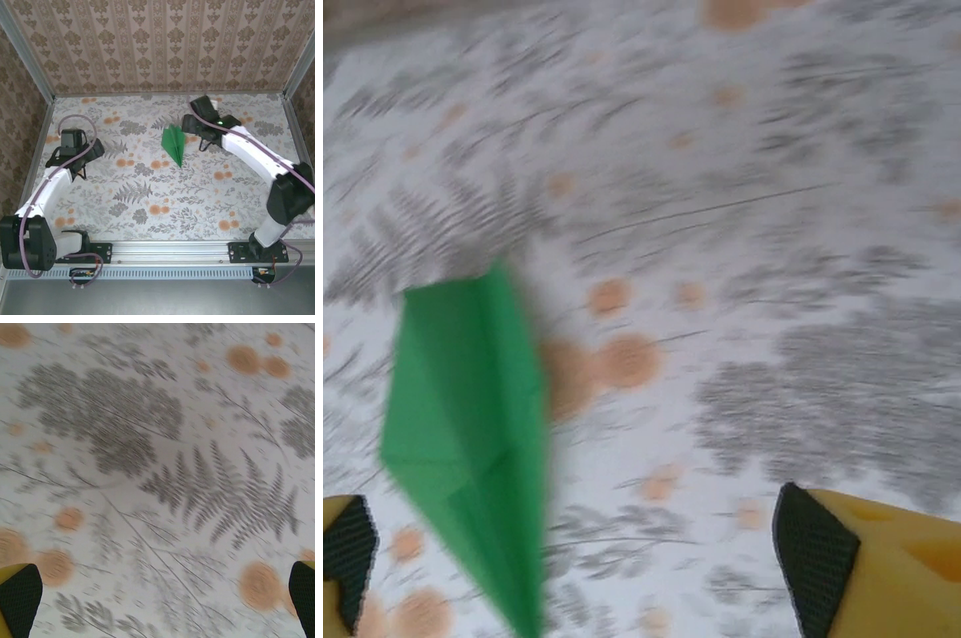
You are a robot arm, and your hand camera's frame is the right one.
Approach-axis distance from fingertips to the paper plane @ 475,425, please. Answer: ~15 centimetres
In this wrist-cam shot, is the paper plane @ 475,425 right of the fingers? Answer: No
